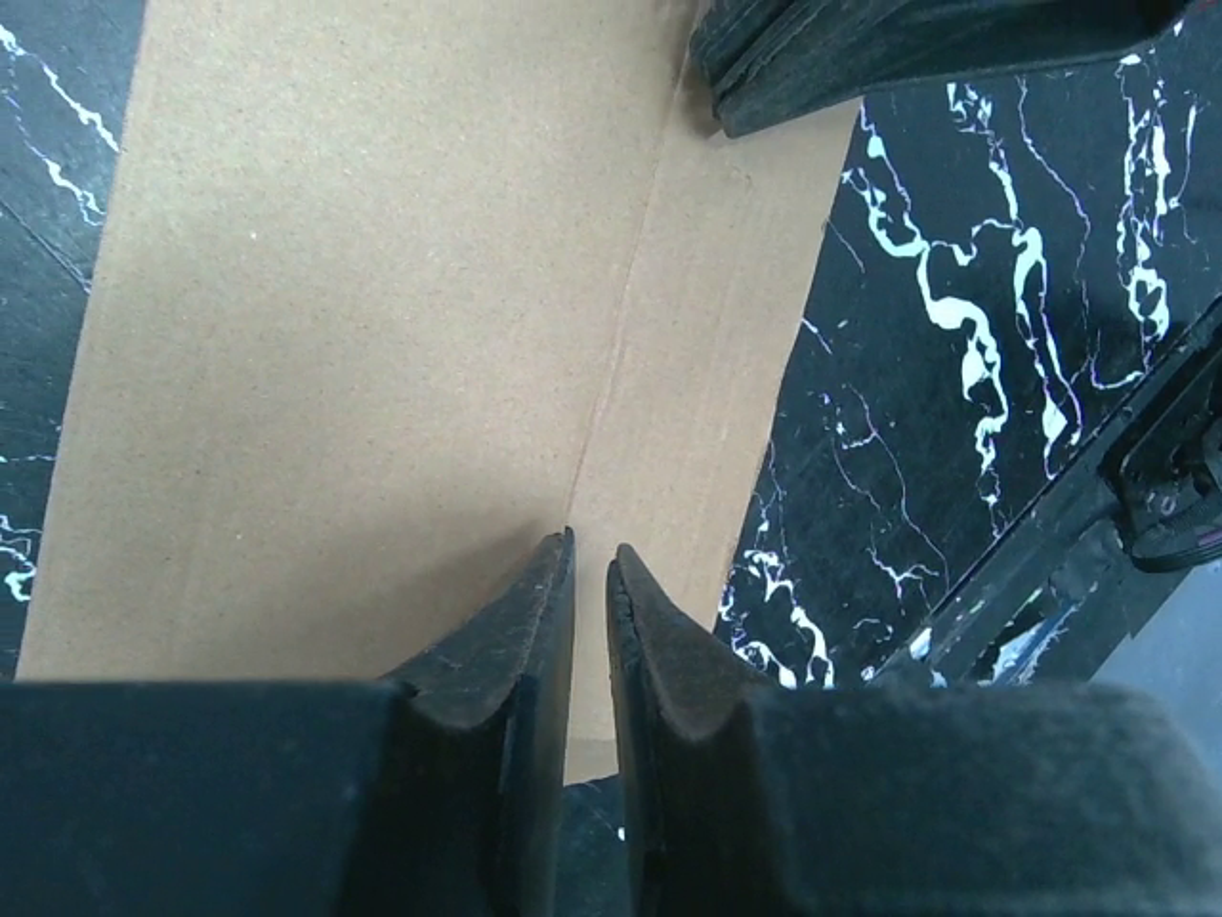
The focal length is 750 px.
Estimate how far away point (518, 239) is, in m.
0.144
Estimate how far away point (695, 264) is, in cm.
16.3
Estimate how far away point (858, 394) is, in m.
0.264
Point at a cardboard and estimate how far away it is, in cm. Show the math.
Location: (447, 295)
Edge pixels: (94, 290), (769, 418)
Span in the image = sqrt((769 - 94)^2 + (418 - 290)^2) = 687 px
Physical span ≈ 13.7 cm
Distance from the camera = focal length * physical span / span in the image = 750 * 13.7 / 687 = 15.0 cm
